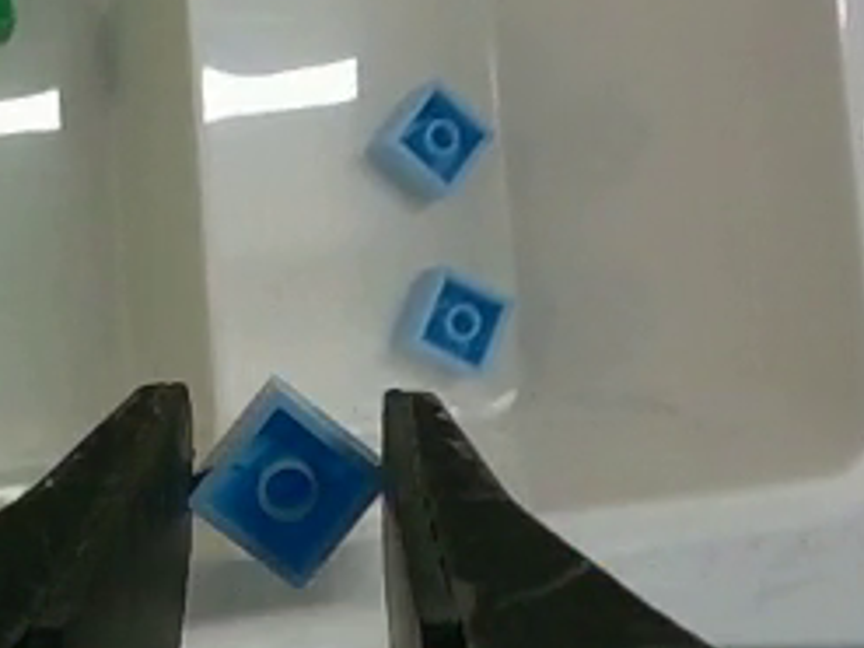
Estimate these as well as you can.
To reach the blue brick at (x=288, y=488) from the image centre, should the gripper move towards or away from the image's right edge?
Away from.
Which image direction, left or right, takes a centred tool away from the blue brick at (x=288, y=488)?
Right.
